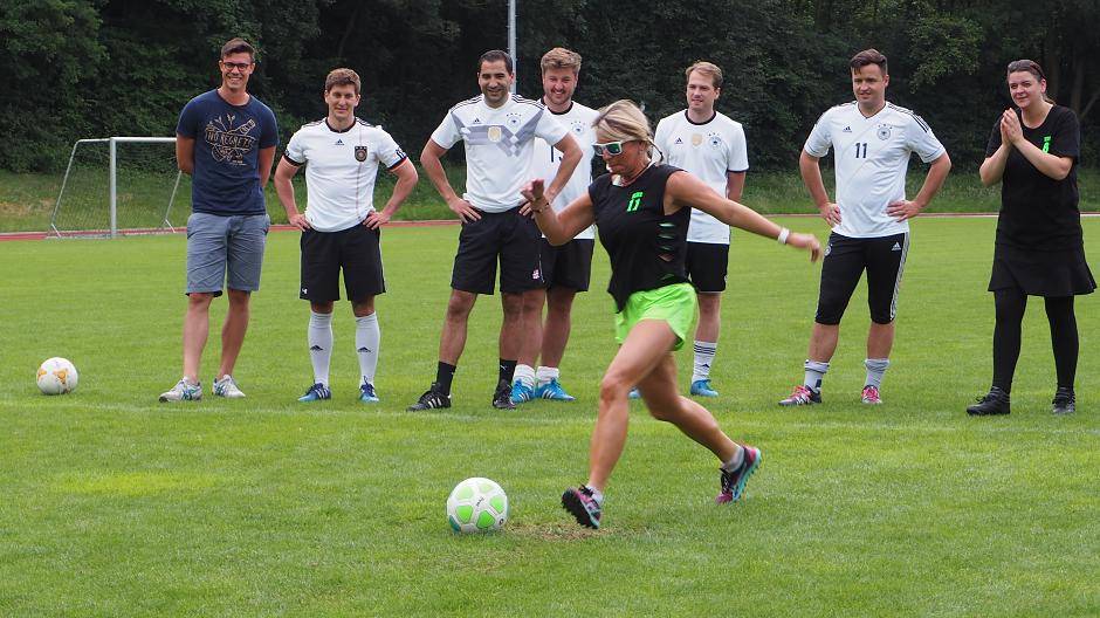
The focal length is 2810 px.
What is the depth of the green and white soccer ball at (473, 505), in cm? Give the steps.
Edge pixels: (445, 505), (509, 505)
True size ≈ 26.3 cm
Apparent size = 509 − 445 = 64 px
Depth = focal length × true size ÷ apparent size = 2810 × 26.3 ÷ 64 = 1154.7 cm
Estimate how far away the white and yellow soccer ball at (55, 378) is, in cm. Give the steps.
Edge pixels: (36, 376), (78, 376)
True size ≈ 29.3 cm
Apparent size = 78 − 36 = 42 px
Depth = focal length × true size ÷ apparent size = 2810 × 29.3 ÷ 42 = 1960.3 cm
